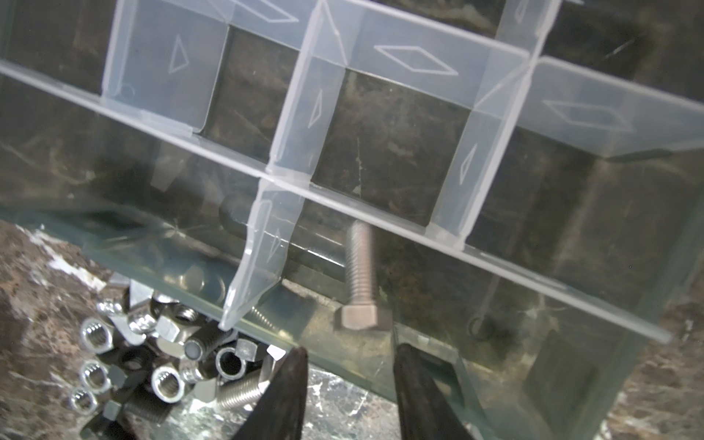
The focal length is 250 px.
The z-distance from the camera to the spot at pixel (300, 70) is 8.8 cm.
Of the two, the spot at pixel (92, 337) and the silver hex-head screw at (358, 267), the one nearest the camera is the silver hex-head screw at (358, 267).
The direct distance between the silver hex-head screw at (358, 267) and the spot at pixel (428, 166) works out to 6.5 cm.
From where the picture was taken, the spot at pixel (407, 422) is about 7.5 cm away.
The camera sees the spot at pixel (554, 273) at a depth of 13.6 cm.
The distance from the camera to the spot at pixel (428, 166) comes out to 13.9 cm.
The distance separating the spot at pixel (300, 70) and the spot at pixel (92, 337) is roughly 21.5 cm.
